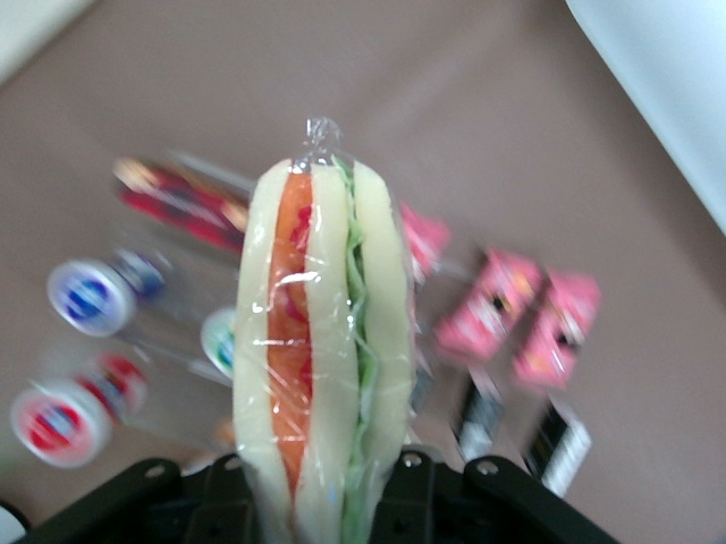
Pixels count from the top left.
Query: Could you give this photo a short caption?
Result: Gripper holding food above blurry packaged goods
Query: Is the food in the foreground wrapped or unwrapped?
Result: wrapped in clear plastic
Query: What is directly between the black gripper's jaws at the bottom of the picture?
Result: a wrapped sandwich
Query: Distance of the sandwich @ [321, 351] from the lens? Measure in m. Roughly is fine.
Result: Around 0.11 m
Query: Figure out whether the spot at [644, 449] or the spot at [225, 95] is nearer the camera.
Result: The spot at [225, 95]
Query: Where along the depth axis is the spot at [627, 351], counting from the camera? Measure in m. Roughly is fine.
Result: Around 0.55 m
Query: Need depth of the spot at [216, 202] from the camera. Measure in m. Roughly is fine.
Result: Around 0.41 m
